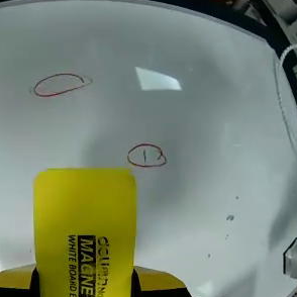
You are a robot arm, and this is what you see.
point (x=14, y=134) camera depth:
16.9 cm
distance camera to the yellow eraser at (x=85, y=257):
7.9 cm
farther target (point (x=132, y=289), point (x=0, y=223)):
Point (x=0, y=223)
